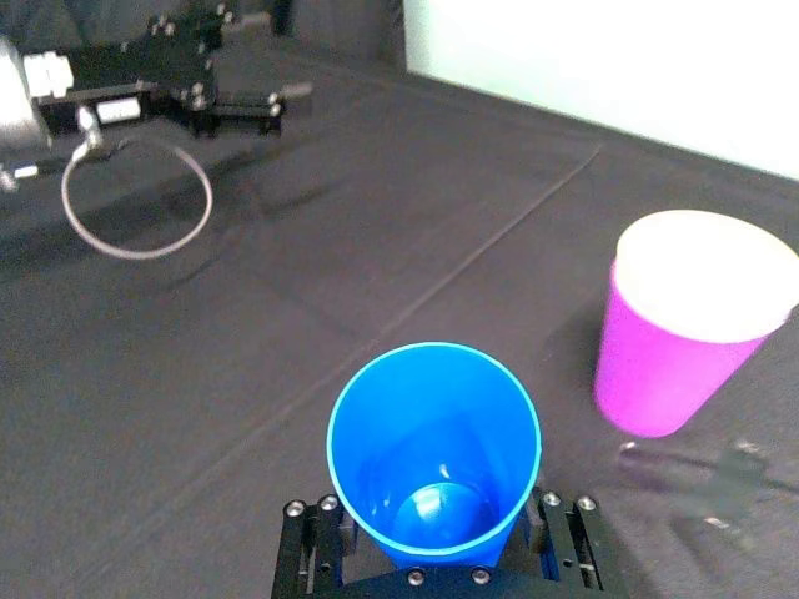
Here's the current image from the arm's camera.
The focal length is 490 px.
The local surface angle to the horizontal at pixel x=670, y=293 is 3 deg.
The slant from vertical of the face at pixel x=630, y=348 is 7 deg.
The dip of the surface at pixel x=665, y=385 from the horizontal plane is 81 deg.
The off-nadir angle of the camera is 47 deg.
